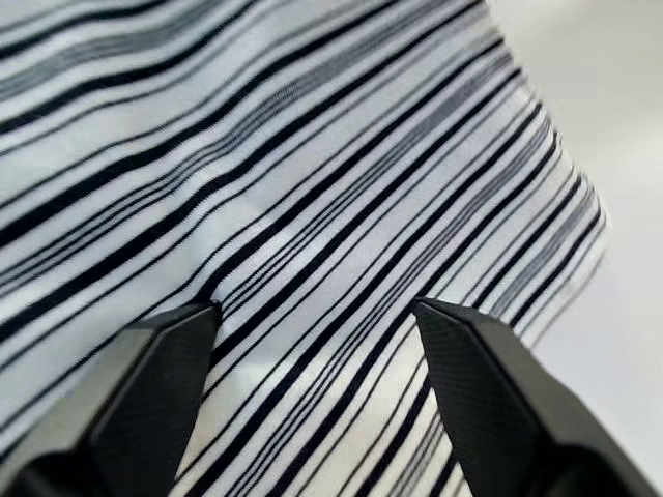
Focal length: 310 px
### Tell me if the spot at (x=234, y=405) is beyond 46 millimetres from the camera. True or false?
True

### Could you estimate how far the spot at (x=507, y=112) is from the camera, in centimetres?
15.4

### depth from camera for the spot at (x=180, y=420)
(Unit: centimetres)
7.6

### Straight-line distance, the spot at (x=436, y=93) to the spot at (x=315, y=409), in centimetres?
14.1

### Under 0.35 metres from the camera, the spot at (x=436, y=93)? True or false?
True

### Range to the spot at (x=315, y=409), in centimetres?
10.4

